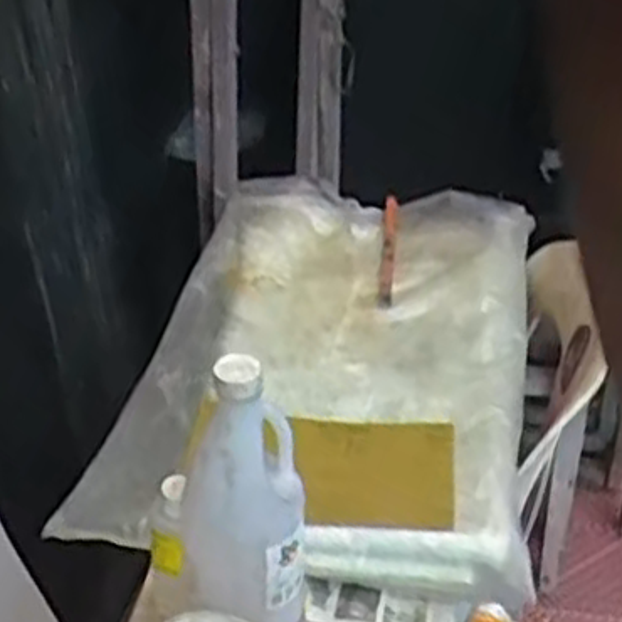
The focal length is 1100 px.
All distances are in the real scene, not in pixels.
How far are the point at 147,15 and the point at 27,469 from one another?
0.670m

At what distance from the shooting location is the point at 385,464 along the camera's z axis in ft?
3.272

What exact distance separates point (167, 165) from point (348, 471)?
37.84 inches

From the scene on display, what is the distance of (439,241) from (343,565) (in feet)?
1.646

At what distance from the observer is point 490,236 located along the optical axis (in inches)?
50.55

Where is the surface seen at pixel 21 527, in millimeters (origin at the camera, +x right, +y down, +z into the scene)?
(-360, 268, 1355)

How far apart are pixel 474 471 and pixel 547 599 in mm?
898

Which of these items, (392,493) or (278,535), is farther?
(392,493)

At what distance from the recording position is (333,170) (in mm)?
1895

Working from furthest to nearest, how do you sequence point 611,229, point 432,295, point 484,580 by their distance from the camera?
point 432,295 → point 484,580 → point 611,229

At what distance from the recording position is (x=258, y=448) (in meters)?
0.711

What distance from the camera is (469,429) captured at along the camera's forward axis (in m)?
0.993

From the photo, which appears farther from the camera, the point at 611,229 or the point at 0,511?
the point at 0,511

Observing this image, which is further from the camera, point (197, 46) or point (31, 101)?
point (197, 46)

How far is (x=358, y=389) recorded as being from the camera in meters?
1.063

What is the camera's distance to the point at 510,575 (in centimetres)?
87.2

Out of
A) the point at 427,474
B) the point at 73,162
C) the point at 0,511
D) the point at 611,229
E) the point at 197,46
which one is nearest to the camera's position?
the point at 611,229

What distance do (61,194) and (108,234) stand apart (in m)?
0.137

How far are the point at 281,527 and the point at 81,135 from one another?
94.7 cm

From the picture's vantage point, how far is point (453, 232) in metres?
1.287

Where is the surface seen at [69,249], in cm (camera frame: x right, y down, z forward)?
(-33.8, -8.5, 156.0)

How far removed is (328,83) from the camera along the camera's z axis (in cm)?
184.7

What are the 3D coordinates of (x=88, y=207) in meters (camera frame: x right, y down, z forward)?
(-0.319, -0.147, 1.598)
